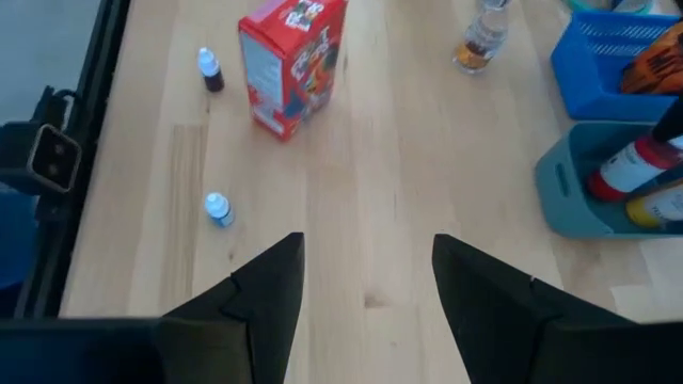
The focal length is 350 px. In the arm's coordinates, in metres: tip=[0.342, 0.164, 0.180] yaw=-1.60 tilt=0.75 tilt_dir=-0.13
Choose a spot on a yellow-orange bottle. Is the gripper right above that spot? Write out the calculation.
Yellow-orange bottle: pixel (655, 208)
Spot straight below the gripper: (330, 301)
Error right in the picture: about 0.304 m
Error up in the picture: about 0.083 m
Picture right, in the arm's axes = (cos(yaw), sin(yaw)) = (cos(-1.60), sin(-1.60)) = (-0.029, -1.000)
Picture up, in the arm's axes = (-sin(yaw), cos(yaw)) = (1.000, -0.029)
Move = error right * picture right + error up * picture up = 0.304 * (-0.029, -1.000) + 0.083 * (1.000, -0.029) = (0.074, -0.306) m
New position = tip + move = (0.342, 0.164) + (0.074, -0.306) = (0.416, -0.142) m
Distance to move = sqrt(0.074^2 + (-0.306)^2) = 0.315 m
Lined up (within 0.02 m)? 0.315 >= 0.02, so no
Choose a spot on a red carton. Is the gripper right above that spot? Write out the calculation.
Red carton: pixel (290, 32)
Spot straight below the gripper: (330, 301)
Error right in the picture: about -0.037 m
Error up in the picture: about 0.161 m
Picture right, in the arm's axes = (cos(yaw), sin(yaw)) = (cos(-1.60), sin(-1.60)) = (-0.029, -1.000)
Picture up, in the arm's axes = (-sin(yaw), cos(yaw)) = (1.000, -0.029)
Move = error right * picture right + error up * picture up = -0.037 * (-0.029, -1.000) + 0.161 * (1.000, -0.029) = (0.162, 0.032) m
New position = tip + move = (0.342, 0.164) + (0.162, 0.032) = (0.504, 0.196) m
Distance to move = sqrt(0.162^2 + 0.032^2) = 0.165 m
Lined up (within 0.02 m)? 0.165 >= 0.02, so no
